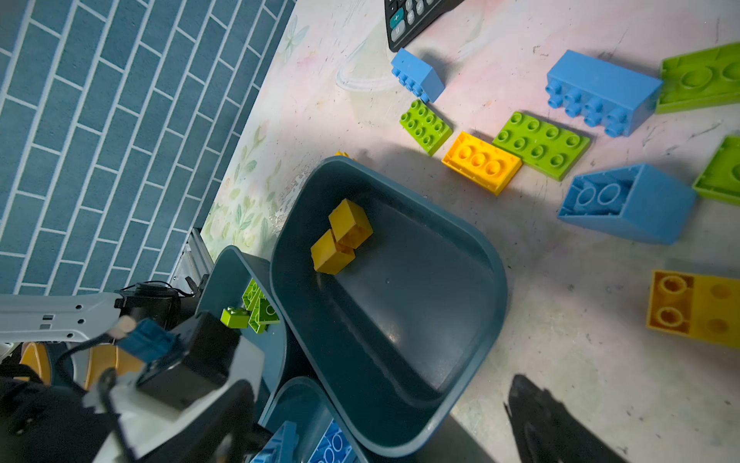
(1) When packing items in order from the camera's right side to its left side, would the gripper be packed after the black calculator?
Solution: Yes
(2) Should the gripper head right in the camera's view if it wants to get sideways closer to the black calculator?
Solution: Yes
